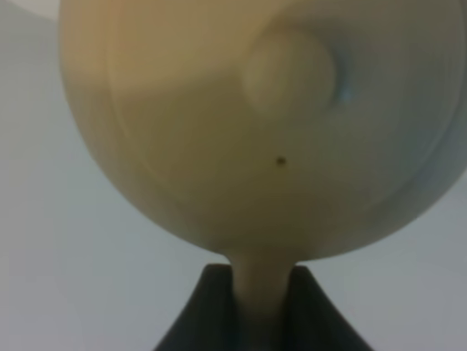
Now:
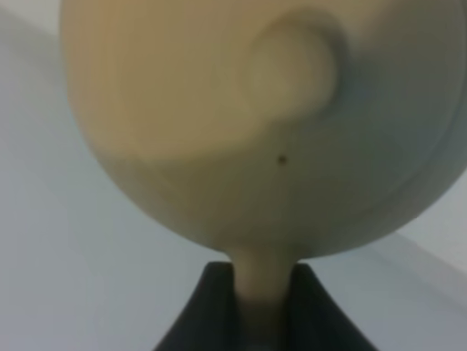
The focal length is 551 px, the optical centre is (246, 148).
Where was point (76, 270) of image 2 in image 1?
[193, 266]
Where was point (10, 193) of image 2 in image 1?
[118, 205]
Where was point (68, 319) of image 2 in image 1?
hidden
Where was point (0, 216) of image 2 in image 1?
[114, 228]
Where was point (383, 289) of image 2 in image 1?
out of view
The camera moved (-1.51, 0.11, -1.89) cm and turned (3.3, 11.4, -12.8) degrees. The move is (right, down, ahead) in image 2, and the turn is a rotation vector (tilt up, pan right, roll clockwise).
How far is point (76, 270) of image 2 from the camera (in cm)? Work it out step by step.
Match in image 1: (193, 266)
Lens distortion: small
With the camera's turn undone = (193, 266) rotated by (-3.3, -11.4, 12.8) degrees = (47, 277)
Disparity in x = 47 - 76 = -29 px
Pixels from centre = 47 - 246 = -199 px
Depth = (focal length * move right - pixels from centre * move ahead) / disparity = (551 * (-1.51) - (-199) * (-1.89)) / (-29) = (-832.01 - 376.11) / (-29) = -1208.12 / (-29) = 41.7 cm
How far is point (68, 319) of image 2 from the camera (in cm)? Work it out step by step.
Match in image 1: hidden, so can't triangulate
Estimated depth ~ 41.0 cm
